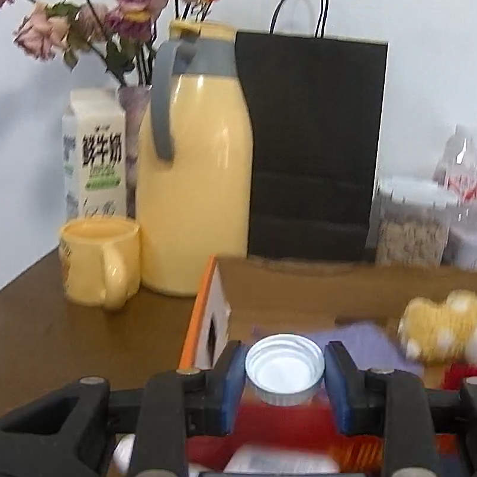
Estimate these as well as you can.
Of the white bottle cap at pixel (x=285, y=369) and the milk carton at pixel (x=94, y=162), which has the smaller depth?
Going with the white bottle cap.

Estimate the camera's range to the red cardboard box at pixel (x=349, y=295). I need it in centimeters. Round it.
Estimated at 47 centimeters.

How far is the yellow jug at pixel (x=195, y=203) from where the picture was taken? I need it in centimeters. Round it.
I'd say 48 centimeters.

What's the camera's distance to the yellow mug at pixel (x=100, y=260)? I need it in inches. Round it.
17 inches.

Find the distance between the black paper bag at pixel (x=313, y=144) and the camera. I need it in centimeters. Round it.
60 centimeters.

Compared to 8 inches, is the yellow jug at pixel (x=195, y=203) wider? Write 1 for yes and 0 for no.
0

